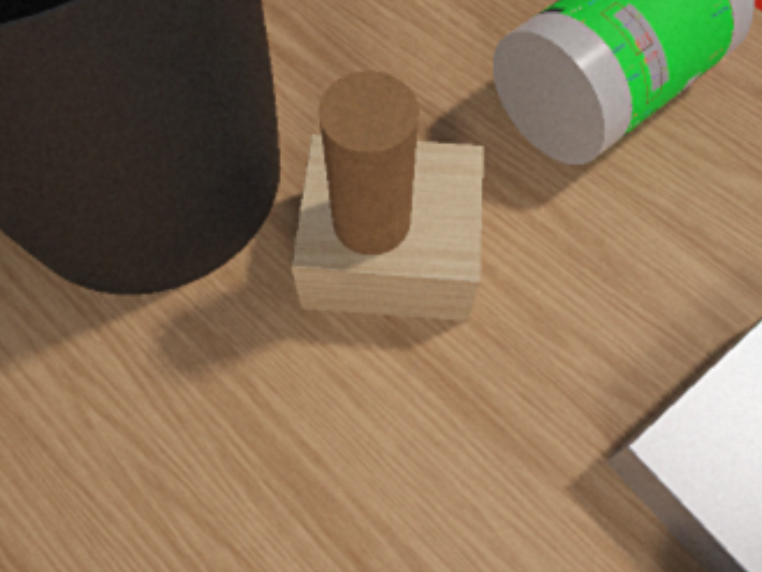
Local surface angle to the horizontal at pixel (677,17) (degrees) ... 30
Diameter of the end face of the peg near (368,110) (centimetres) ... 2.8
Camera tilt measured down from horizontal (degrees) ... 66
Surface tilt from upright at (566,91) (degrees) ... 0
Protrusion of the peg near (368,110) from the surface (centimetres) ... 6.5
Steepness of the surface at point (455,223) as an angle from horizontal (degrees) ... 0
